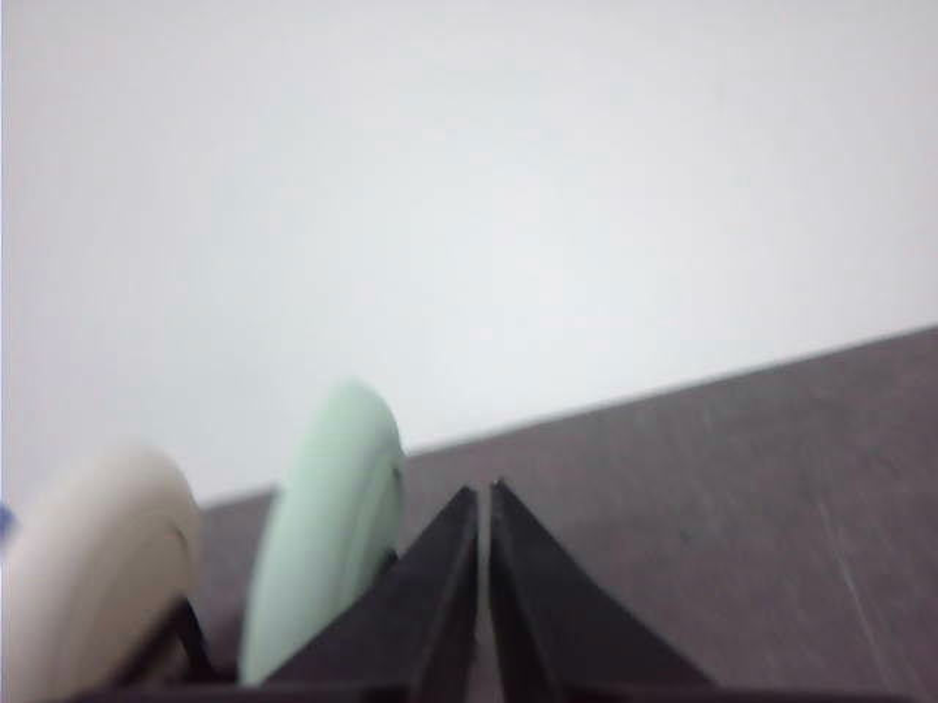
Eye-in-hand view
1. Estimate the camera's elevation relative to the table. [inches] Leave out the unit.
10.4
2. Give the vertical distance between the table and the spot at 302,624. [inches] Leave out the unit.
4.8
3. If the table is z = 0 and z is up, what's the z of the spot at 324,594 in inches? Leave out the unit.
5.0
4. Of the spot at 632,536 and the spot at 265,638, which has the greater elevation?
spot at 265,638
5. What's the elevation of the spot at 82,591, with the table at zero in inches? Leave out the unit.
5.4
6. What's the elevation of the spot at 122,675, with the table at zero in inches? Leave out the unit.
2.9
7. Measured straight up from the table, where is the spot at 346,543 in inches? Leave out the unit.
5.4
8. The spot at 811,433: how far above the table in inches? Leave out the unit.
0.0
